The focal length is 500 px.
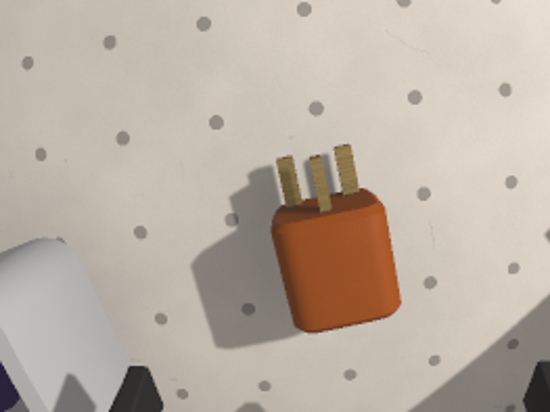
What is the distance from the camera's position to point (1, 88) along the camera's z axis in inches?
7.63

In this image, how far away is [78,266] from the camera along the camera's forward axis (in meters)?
0.205

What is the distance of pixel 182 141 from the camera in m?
0.196

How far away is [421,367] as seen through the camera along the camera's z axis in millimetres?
214

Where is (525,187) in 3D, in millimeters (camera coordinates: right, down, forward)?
(107, -8, 194)

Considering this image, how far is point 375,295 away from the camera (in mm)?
166

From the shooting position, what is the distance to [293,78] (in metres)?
0.189

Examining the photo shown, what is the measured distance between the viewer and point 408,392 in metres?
0.217

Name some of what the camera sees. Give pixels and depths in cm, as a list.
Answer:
- bin (47, 367): 15.7 cm
- charger (333, 249): 16.3 cm

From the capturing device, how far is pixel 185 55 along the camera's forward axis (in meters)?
0.189
